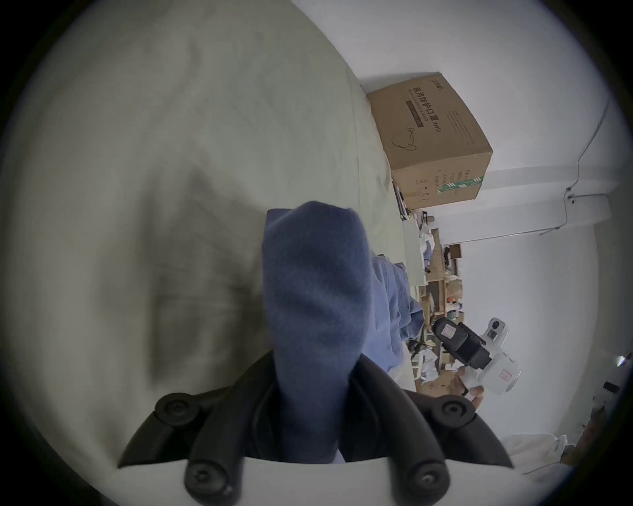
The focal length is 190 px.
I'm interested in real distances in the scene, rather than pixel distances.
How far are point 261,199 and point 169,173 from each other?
0.199 feet

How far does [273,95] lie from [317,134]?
0.07 meters

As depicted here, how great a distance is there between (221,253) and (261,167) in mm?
68

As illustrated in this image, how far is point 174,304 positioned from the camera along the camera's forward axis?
65mm

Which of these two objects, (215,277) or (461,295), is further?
(461,295)

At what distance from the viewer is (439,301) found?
2.06 metres

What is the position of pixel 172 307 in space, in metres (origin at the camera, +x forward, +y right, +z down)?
(0.064, -0.063, 0.024)

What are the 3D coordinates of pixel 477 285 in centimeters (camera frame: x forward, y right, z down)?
(229.3, 261.1, 51.4)

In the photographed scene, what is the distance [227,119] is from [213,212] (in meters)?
0.07

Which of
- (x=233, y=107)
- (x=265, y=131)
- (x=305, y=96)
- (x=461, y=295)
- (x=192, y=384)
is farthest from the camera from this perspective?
(x=461, y=295)

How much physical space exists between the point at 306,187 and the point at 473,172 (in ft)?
3.10

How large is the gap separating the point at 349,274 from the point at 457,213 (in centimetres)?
333.1

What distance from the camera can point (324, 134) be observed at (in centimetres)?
21.3

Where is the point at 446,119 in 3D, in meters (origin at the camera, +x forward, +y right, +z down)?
(0.574, 0.595, -0.617)

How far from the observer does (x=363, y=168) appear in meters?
0.34

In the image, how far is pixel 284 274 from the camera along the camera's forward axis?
2.73 inches

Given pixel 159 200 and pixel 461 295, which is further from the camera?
pixel 461 295

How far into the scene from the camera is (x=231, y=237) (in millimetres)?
96

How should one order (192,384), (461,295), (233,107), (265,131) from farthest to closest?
(461,295)
(265,131)
(233,107)
(192,384)

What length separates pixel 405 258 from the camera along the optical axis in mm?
670

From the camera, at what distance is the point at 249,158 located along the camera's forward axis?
11.0 centimetres

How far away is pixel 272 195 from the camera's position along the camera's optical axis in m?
0.13

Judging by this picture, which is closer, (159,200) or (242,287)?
(159,200)
